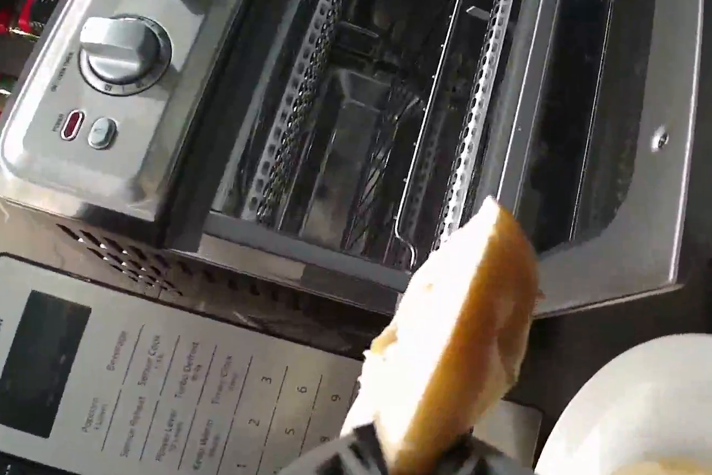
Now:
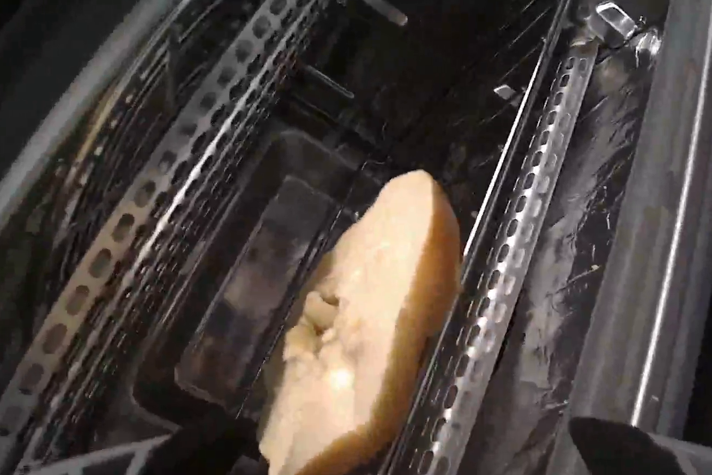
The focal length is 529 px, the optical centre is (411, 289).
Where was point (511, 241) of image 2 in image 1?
[477, 95]
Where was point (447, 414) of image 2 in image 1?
[453, 186]
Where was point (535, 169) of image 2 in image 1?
[487, 53]
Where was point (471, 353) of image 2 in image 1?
[462, 155]
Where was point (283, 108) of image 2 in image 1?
[332, 56]
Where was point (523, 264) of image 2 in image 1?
[485, 106]
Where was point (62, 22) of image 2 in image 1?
[261, 25]
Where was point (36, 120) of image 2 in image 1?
[263, 62]
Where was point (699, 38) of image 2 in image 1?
out of view
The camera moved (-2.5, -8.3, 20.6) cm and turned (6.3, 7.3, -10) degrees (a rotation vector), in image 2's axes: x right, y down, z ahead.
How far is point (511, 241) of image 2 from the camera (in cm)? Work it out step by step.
Match in image 1: (477, 95)
Lens distortion: small
Corrected for the turn = (477, 95) rotated by (-6.3, -7.3, 10) degrees = (435, 168)
Parallax in x = 435 - 511 = -76 px
Pixels from centre = 435 - 411 = 24 px
Depth = (focal length * move right - pixels from centre * move ahead) / parallax = (529 * (-2.5) - 24 * 20.6) / (-76) = (-1322.5 - 494.4) / (-76) = -1816.9 / (-76) = 23.9 cm
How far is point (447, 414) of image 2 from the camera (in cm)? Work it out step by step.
Match in image 1: (453, 186)
Lens distortion: small
Corrected for the turn = (453, 186) rotated by (-6.3, -7.3, 10) degrees = (398, 248)
Parallax in y = 248 - 414 = -166 px
Pixels from centre = 248 - 289 = -41 px
Depth = (focal length * move down - pixels from centre * move ahead) / parallax = (529 * (-8.3) - (-41) * 20.6) / (-166) = (-4390.7 - (-844.6)) / (-166) = -3546.1 / (-166) = 21.4 cm
